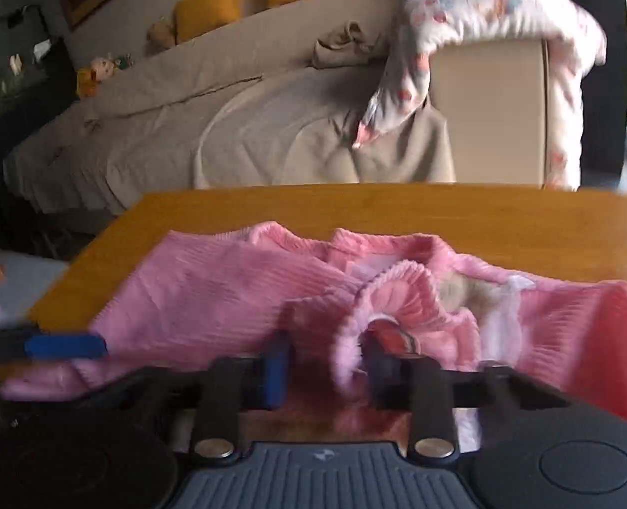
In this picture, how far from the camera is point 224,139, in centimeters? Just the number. 91.1
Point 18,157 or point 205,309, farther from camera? point 18,157
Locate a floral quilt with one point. 485,7
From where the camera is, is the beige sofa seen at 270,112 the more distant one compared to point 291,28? No
